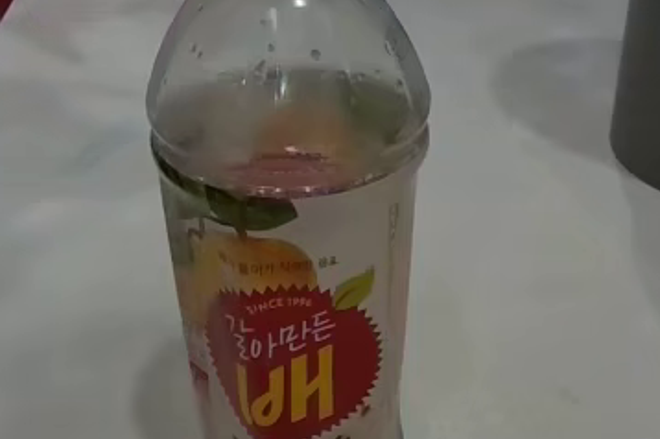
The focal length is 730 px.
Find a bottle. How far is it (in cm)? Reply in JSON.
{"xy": [290, 128], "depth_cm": 14.9}
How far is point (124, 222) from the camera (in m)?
0.388
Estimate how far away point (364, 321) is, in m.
0.183
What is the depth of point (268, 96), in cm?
14.8
